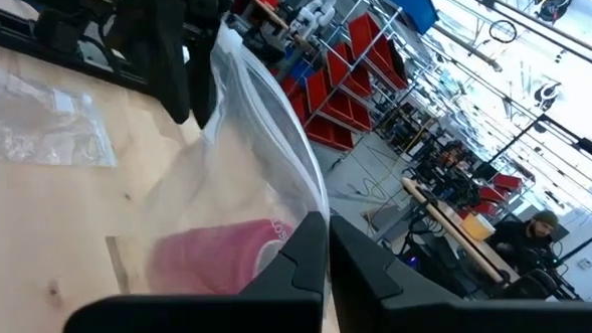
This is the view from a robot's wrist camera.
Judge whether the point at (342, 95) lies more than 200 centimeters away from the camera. Yes
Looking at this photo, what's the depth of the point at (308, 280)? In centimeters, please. 6.3 centimeters
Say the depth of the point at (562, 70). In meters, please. 3.677 meters
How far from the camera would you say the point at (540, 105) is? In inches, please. 148.6 inches
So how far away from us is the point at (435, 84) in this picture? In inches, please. 172.0 inches
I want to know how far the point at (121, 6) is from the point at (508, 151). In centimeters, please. 456.1 centimeters
